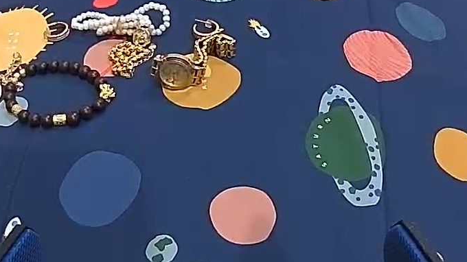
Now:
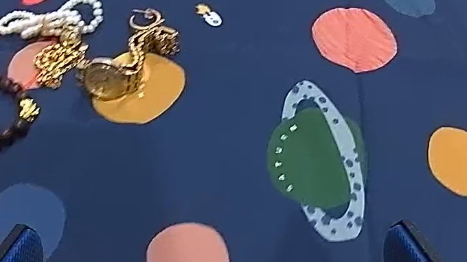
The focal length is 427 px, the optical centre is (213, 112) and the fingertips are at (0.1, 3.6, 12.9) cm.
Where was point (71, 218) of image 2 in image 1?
[145, 180]
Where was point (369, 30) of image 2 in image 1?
[389, 49]
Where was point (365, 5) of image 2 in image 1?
[386, 29]
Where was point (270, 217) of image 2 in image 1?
[309, 185]
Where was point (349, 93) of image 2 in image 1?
[372, 97]
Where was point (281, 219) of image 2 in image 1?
[317, 186]
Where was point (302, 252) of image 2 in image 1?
[334, 212]
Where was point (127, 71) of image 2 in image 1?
[195, 66]
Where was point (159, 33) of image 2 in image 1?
[220, 40]
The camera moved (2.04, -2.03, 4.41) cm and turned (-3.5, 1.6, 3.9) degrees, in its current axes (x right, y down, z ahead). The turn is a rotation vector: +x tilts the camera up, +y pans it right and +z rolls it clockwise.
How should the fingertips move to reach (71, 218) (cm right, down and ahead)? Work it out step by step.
Same point in image 1: (145, 180)
Lens distortion: too large to triangulate
Estimated depth ≈ 16.3 cm
Right of the camera ≈ -5.8 cm
Down from the camera ≈ 4.3 cm
Offset = (right, down, depth) - fingertips = (-5.8, 4.3, 16.3) - (0.1, 3.6, 12.9) = (-5.9, 0.7, 3.4) cm
Is that point where the fingertips would close? no
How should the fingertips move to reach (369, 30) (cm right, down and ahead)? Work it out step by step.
Same point in image 1: (389, 49)
Lens distortion: large, but it mostly cancels out here
Corrected for the turn = (389, 49) rotated by (3.5, -1.6, -3.9) degrees = (372, 11)
Disparity in y = 11 - 30 = -19 px
Pixels from centre = 11 - 112 = -101 px
Depth = (focal length × move down - pixels from centre × move ahead) / disparity = (427 × (-2.03) - (-101) × 4.41) / (-19) = (-866.81 - (-445.41)) / (-19) = -421.4 / (-19) = 22.2 cm
Right of the camera ≈ 8.6 cm
Down from the camera ≈ -4.5 cm
Offset = (right, down, depth) - fingertips = (8.6, -4.5, 22.2) - (0.1, 3.6, 12.9) = (8.5, -8.1, 9.3) cm
Is that point where the fingertips would close? no
